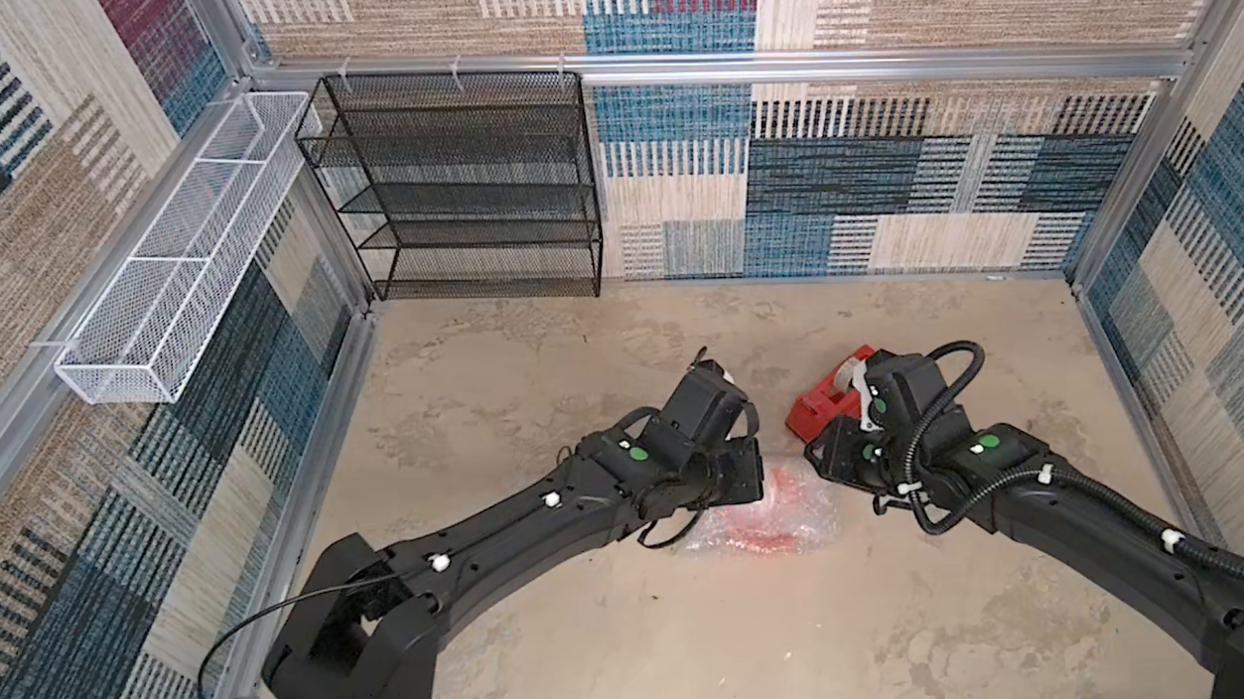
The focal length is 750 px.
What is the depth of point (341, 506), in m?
1.011
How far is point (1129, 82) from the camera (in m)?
1.010
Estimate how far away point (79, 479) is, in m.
0.699
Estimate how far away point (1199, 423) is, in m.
0.992
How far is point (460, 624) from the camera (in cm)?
49.0
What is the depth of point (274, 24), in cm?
91.4
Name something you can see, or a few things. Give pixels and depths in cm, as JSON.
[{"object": "black wire mesh shelf", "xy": [456, 186], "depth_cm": 111.8}, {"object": "white wire mesh basket", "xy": [150, 330], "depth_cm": 72.1}]
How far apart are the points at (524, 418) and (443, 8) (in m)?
0.537
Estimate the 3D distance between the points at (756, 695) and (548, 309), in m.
0.657
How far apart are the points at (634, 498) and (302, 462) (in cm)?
72.2
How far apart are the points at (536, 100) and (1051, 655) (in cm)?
93.6
